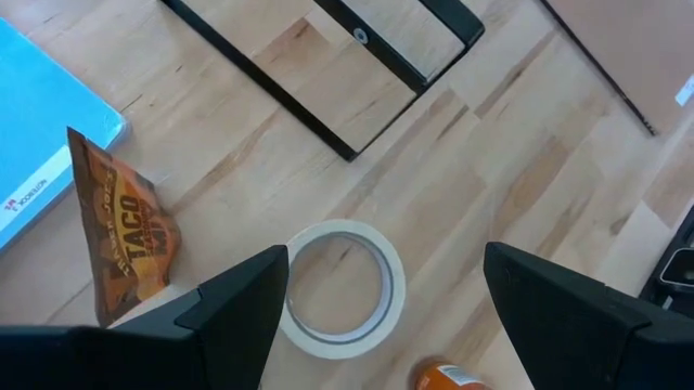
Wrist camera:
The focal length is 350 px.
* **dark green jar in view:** No.
* **taco seasoning packet in view:** Yes.
